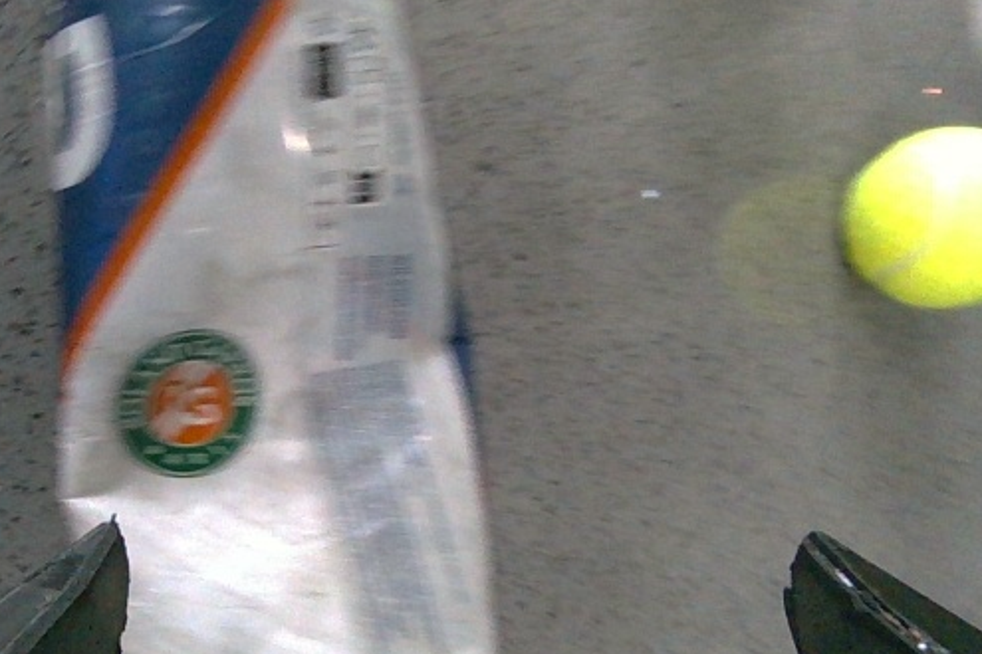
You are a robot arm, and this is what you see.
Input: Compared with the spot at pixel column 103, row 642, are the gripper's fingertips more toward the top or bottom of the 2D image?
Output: Top.
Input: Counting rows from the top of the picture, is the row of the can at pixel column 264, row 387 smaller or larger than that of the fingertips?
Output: Smaller.
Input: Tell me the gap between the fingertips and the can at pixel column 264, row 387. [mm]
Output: Around 61 mm.
